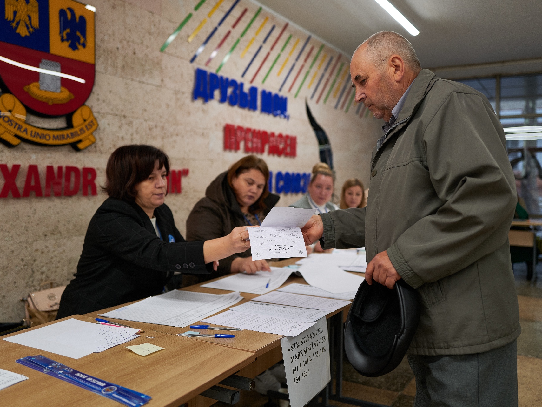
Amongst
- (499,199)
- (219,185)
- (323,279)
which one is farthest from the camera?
(219,185)

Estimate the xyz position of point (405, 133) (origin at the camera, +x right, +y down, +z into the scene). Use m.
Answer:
(0.42, -0.22, 1.35)

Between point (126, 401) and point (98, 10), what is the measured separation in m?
3.25

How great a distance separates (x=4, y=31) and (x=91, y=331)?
230cm

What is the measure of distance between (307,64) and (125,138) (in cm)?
367

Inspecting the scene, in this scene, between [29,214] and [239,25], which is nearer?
[29,214]

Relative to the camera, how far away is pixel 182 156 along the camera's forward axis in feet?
13.8

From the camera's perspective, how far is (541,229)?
282 inches

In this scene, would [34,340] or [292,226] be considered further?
[292,226]

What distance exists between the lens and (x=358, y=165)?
8.17 metres

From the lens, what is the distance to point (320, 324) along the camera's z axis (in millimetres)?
1677

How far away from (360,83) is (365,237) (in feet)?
1.80

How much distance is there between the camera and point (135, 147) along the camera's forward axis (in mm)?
2233

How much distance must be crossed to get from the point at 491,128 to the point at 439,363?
71 cm

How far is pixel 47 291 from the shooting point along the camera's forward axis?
2845 mm

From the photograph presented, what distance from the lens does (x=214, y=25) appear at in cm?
456

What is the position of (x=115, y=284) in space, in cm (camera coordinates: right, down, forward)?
(-75, 39, 203)

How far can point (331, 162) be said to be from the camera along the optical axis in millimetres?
7095

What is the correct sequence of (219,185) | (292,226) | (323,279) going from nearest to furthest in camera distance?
(292,226) → (323,279) → (219,185)

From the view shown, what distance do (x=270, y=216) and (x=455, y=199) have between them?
0.66 metres

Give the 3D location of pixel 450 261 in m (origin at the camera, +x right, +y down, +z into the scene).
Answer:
(0.50, 0.16, 1.19)

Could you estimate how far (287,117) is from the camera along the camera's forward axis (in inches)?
232

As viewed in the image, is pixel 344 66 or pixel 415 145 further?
pixel 344 66
